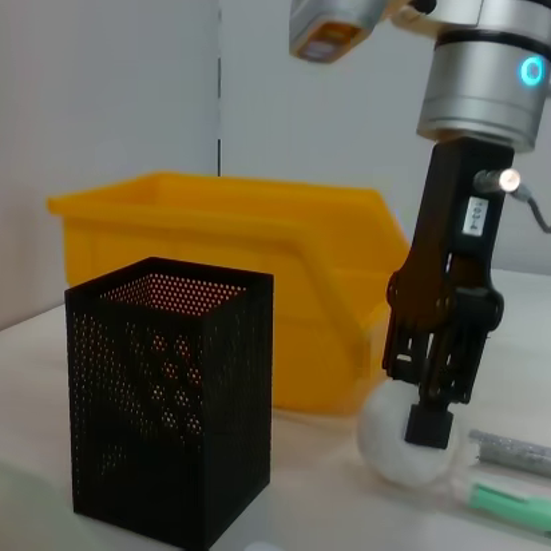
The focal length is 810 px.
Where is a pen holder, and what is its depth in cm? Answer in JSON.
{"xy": [170, 337], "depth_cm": 34.1}
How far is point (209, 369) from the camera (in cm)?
34.1
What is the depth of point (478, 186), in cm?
36.5
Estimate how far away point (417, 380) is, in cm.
38.9
